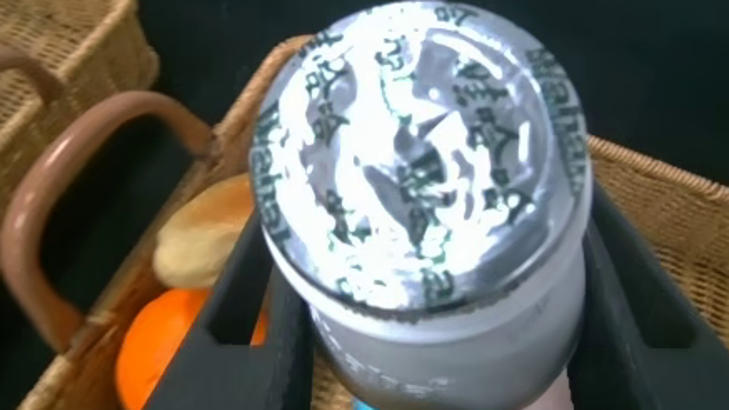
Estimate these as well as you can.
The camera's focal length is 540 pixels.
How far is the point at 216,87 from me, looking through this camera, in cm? About 38.6 cm.
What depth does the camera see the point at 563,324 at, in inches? 3.2 in or so.
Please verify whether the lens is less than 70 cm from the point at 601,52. Yep.
